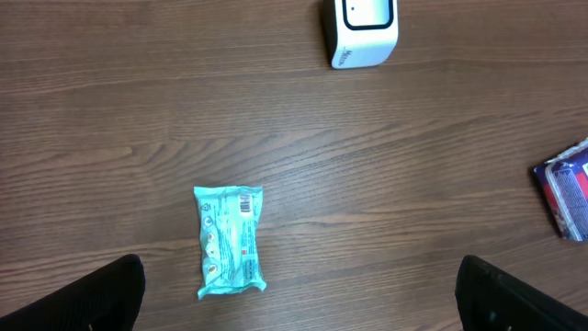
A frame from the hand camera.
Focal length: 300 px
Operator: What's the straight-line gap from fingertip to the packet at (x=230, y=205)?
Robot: 28.4 cm.
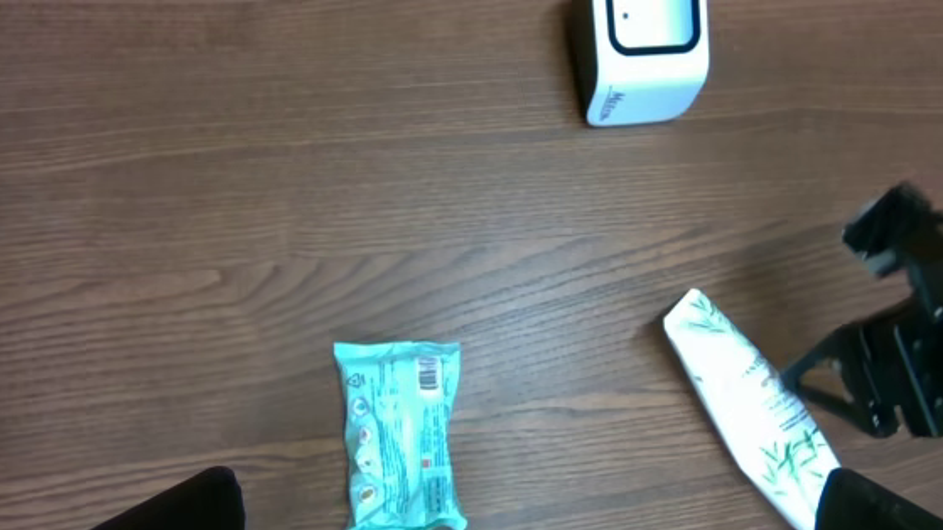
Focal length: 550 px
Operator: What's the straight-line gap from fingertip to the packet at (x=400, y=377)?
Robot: 28.3 cm.
